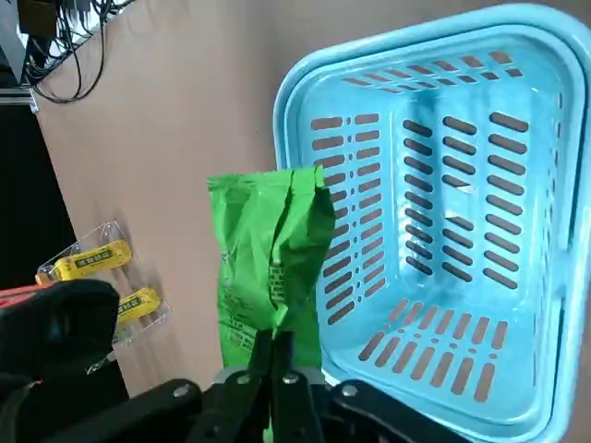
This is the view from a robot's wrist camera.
1. Please report the distance between the lens and point (439, 234). Use centimetres. A rough figure will do. Return JSON.
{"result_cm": 44}
2. Estimate how far point (421, 289) lies from point (287, 140) in the physical scene. Use centimetres. A rough figure will do. Return JSON.
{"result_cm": 28}
3. How far is point (421, 289) from where the picture was taken? Use centimetres. A rough figure will do. Return JSON.
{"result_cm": 47}
4. the depth at point (549, 140)? Use centimetres. A rough figure will do. Return JSON.
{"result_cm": 34}
5. Is the separation between point (455, 306) and the camera under 70 cm? Return JSON.
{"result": true}
